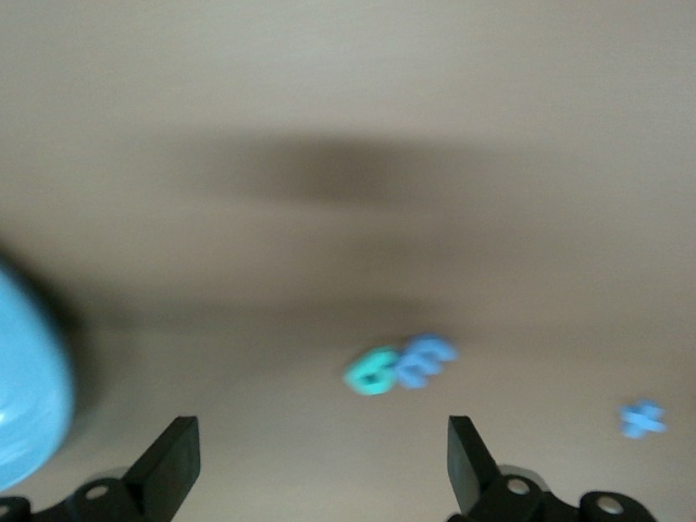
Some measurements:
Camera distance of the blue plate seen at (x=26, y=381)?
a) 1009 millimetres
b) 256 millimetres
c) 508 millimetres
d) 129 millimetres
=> b
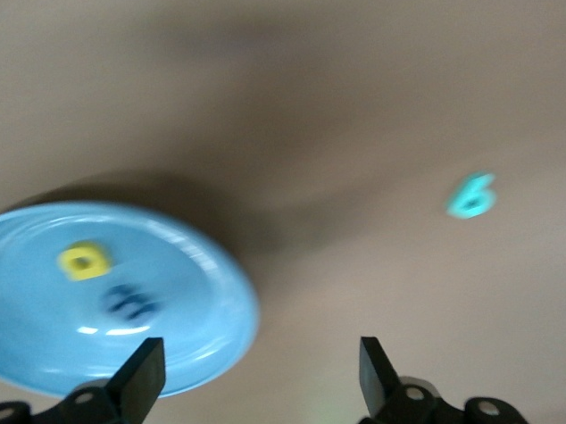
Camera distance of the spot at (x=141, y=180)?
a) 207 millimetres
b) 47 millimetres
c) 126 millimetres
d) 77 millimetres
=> a
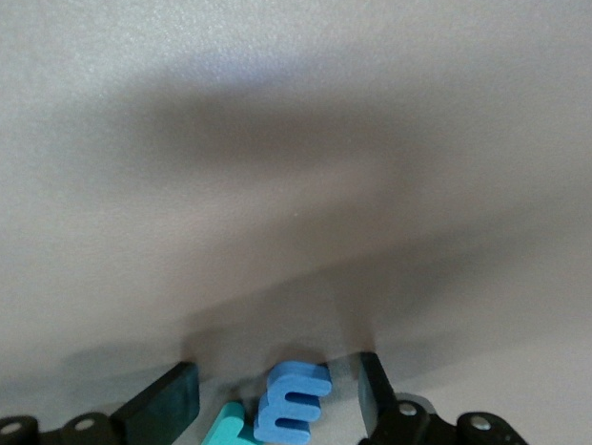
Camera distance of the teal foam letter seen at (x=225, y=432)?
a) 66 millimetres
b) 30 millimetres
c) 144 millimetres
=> c
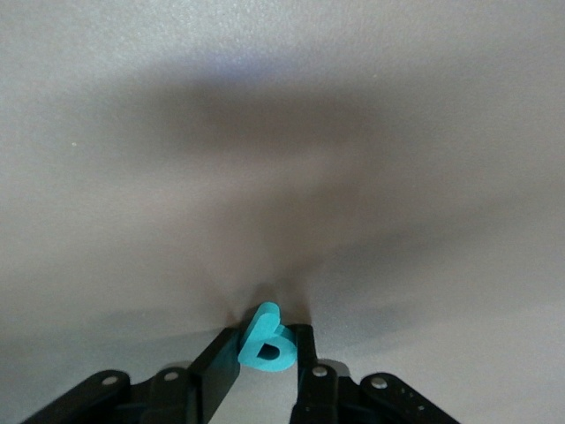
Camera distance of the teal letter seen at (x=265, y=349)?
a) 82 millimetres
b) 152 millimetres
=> b
